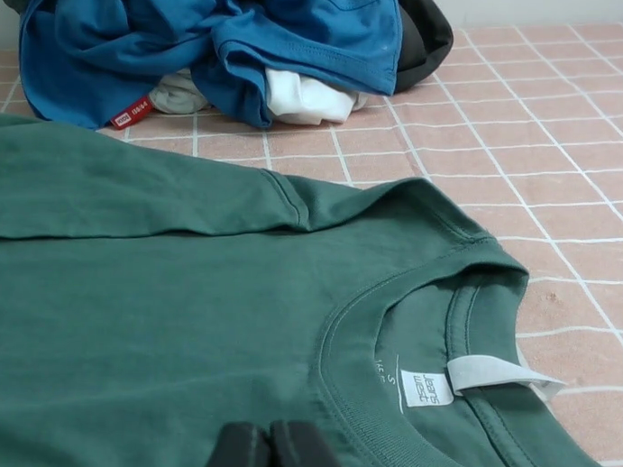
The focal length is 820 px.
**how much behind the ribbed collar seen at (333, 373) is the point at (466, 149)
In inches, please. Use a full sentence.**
Along the optical axis, the point at (466, 149) lies beyond the ribbed collar seen at (333, 373) by 8.0 inches.

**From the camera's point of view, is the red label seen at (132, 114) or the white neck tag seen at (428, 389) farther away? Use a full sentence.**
Between the red label seen at (132, 114) and the white neck tag seen at (428, 389), the one that lies farther from the camera is the red label.

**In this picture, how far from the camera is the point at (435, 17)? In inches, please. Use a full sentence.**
In camera coordinates, the point at (435, 17) has a depth of 24.9 inches.

